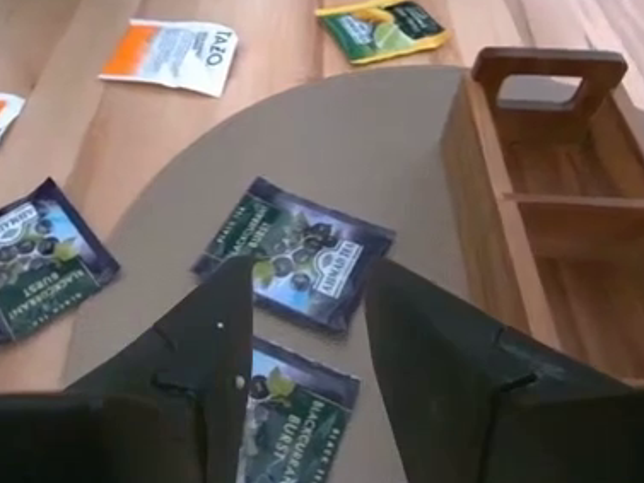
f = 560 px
the dark blue-black square tea packet at pixel column 313, row 244 distance along gripper axis: 14 cm.
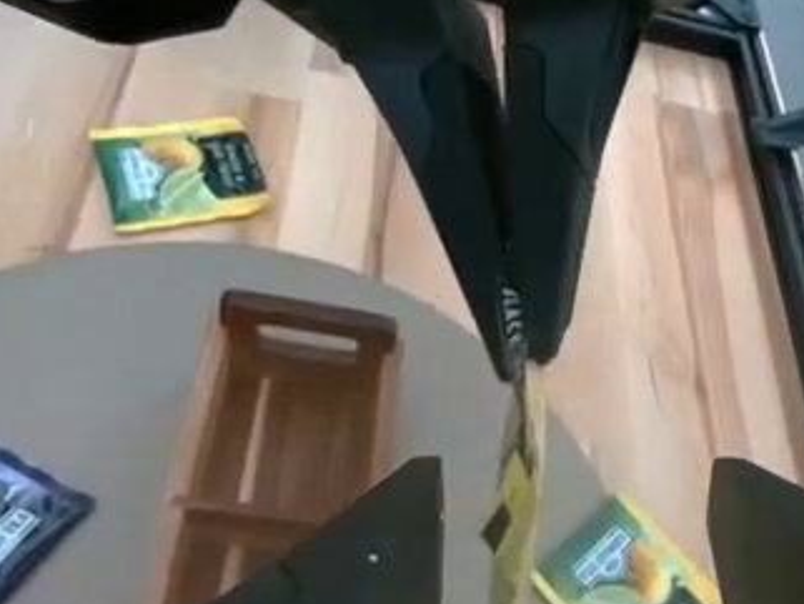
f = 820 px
the wooden tray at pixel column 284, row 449 distance along gripper axis: 22 cm.
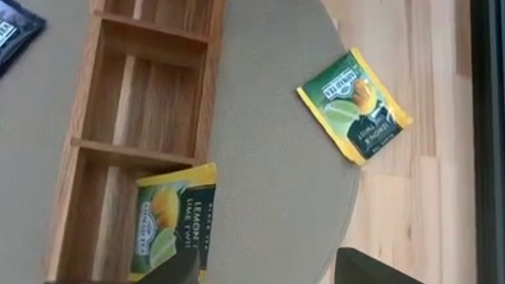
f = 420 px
the wooden tray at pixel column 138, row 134 distance along gripper axis: 18 cm.
